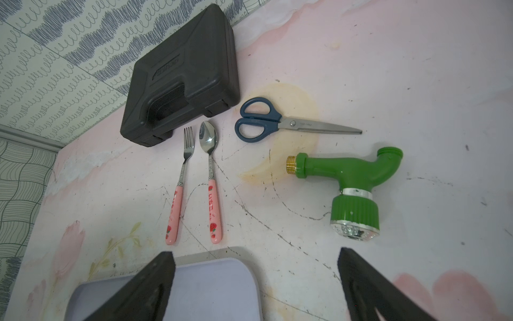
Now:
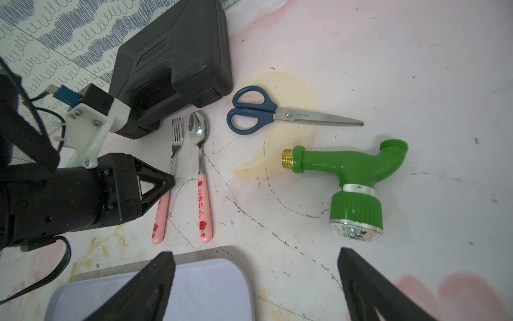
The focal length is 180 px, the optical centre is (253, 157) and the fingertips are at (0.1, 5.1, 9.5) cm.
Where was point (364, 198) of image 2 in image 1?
[361, 200]
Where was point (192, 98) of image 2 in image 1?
[203, 108]
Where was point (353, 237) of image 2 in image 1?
[352, 236]
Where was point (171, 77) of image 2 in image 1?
[184, 90]
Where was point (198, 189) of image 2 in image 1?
[209, 194]
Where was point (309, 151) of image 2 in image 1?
[312, 158]
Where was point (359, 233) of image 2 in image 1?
[357, 233]
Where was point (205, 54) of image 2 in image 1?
[215, 70]
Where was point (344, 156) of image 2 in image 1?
[344, 163]
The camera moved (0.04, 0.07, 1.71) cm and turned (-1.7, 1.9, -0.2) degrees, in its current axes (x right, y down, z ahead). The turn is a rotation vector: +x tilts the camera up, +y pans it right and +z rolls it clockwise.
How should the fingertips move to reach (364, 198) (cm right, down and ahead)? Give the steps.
In image 1: (361, 200)
Lens distortion: small
With the camera's turn undone = (361, 200) rotated by (1.7, -1.9, 0.2) degrees = (352, 194)
Disparity in x = 352 - 364 = -12 px
Pixels from centre = 352 - 253 = 99 px
Depth = (focal length * move right - pixels from centre * move ahead) / disparity = (180 * 0.04 - 99 * 1.71) / (-12) = (7.2 - 169.29) / (-12) = -162.09 / (-12) = 13.5 cm
Right of the camera ≈ 8.3 cm
Down from the camera ≈ 2.8 cm
From the fingertips = (right, down, depth) - fingertips = (8.3, 2.8, 13.5) - (0.1, 5.1, 9.5) = (8.2, -2.3, 4.0) cm
Would the fingertips close on that exact spot? no
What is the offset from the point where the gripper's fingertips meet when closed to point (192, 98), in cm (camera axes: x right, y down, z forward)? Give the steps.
In image 1: (203, 108)
Lens distortion: small
With the camera's turn undone = (203, 108) rotated by (1.7, -1.9, 0.2) degrees = (196, 102)
Disparity in x = 196 - 192 = 4 px, too small to triangulate
Depth ≈ 27.2 cm
Right of the camera ≈ -9.3 cm
Down from the camera ≈ -8.4 cm
From the fingertips = (right, down, depth) - fingertips = (-9.3, -8.4, 27.2) - (0.1, 5.1, 9.5) = (-9.4, -13.5, 17.7) cm
Would the fingertips close on that exact spot? no
